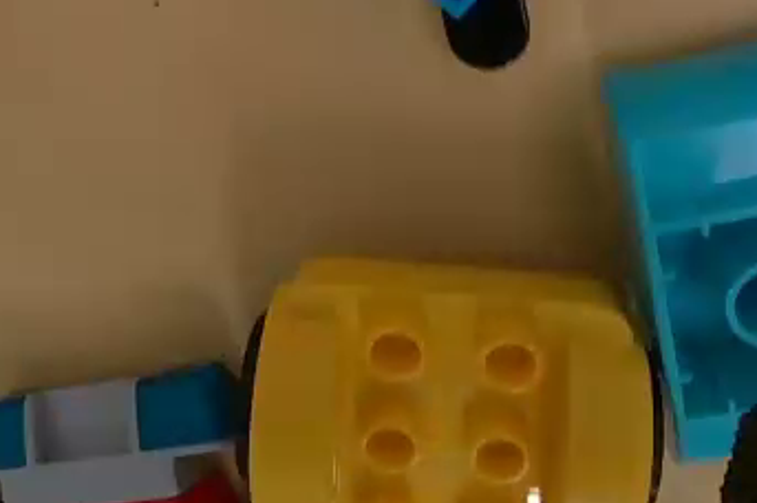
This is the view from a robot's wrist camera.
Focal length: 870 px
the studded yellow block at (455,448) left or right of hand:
right
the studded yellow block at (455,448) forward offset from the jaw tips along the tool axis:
21 millimeters
